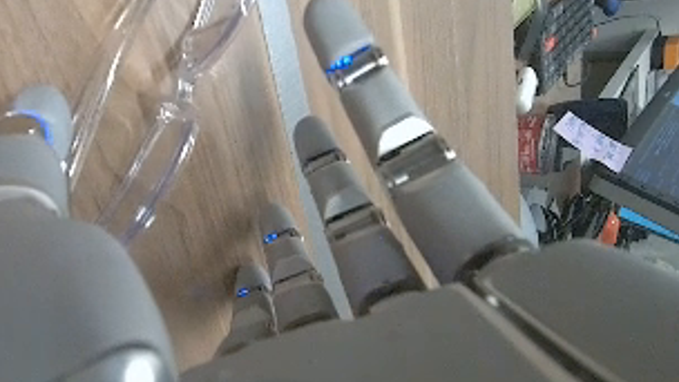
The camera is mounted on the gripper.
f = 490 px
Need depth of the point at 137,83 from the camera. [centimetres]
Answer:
15.9 cm.
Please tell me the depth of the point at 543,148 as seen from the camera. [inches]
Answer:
26.4 in.
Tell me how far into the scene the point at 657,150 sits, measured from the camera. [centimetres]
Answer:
73.1 cm.
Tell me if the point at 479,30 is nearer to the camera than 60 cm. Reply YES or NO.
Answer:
YES.
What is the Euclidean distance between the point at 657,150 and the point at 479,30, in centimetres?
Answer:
43.5 cm.
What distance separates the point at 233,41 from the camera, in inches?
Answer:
7.7 in.
